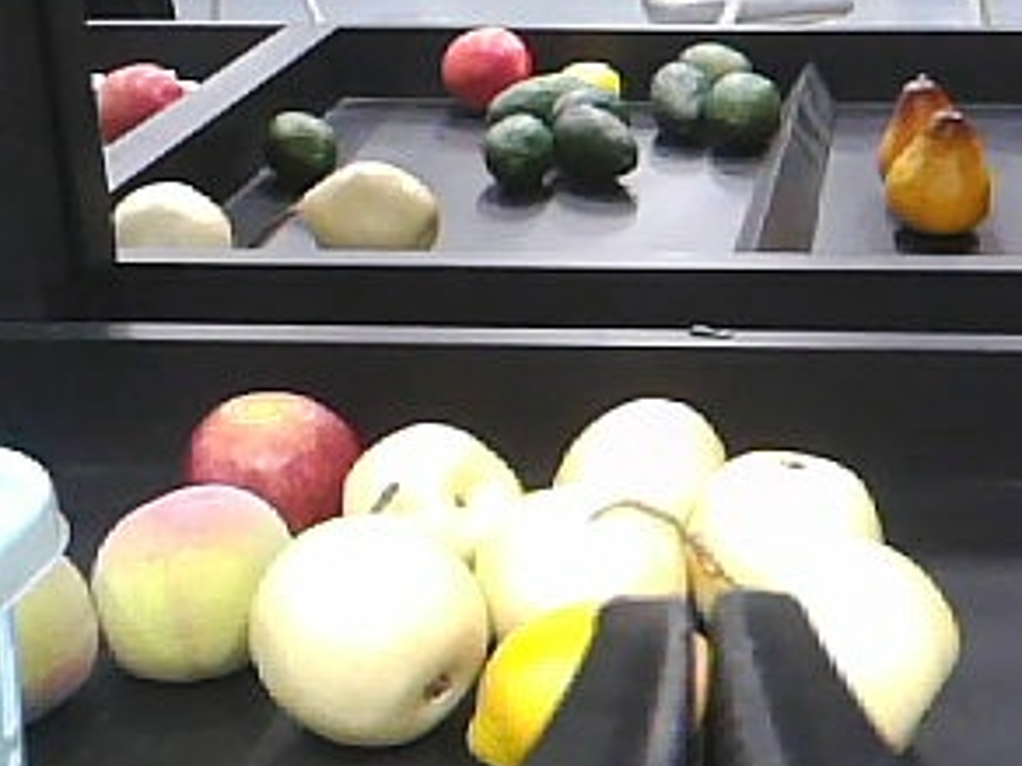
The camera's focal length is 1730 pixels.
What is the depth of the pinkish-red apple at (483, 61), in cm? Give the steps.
True size ~ 8.3 cm
Endpoints: (446, 89), (520, 36)
Size in pixels = sqrt((520 - 446)**2 + (89 - 36)**2) = 91 px
Depth = focal length * true size / size in pixels = 1730 * 8.3 / 91 = 157.8 cm
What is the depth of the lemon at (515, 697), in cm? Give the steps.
True size ~ 5.6 cm
Endpoints: (484, 760), (560, 610)
Size in pixels = sqrt((560 - 484)**2 + (760 - 610)**2) = 168 px
Depth = focal length * true size / size in pixels = 1730 * 5.6 / 168 = 57.7 cm
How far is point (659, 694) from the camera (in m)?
0.10
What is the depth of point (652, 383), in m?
0.85
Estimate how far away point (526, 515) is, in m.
0.68
